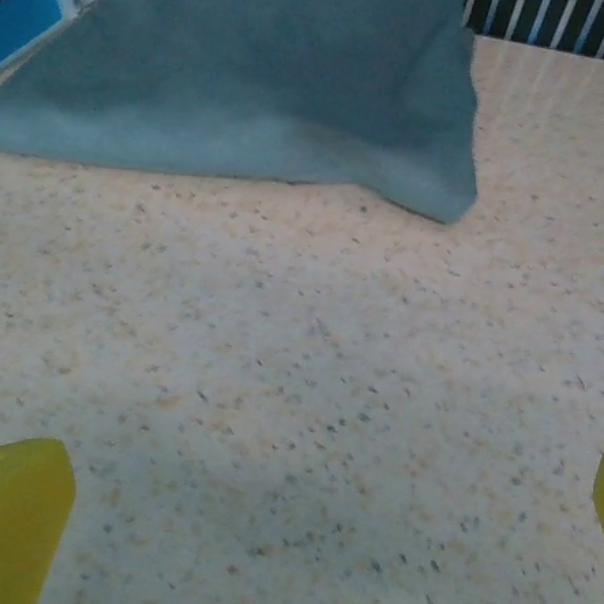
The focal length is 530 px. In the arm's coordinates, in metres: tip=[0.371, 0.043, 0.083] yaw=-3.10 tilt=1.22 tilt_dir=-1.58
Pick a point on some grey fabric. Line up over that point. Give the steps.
Grey fabric: pixel (220, 68)
Where the gripper would land: (300, 573)
Gap right in the image ≈ -0.052 m
Gap up in the image ≈ 0.217 m
Image right, in the arm's axes = (cos(yaw), sin(yaw)) = (cos(-3.10), sin(-3.10)) = (-0.999, -0.042)
Image up, in the arm's axes = (-sin(yaw), cos(yaw)) = (0.042, -0.999)
Move = gap right * image right + gap up * image up = -0.052 * (-0.999, -0.042) + 0.217 * (0.042, -0.999) = (0.061, -0.215) m
New position = tip + move = (0.371, 0.043) + (0.061, -0.215) = (0.432, -0.172) m
Distance to move = sqrt(0.061^2 + (-0.215)^2) = 0.223 m
Lined up before moving (within 0.02 m)? 0.223 >= 0.02, so no
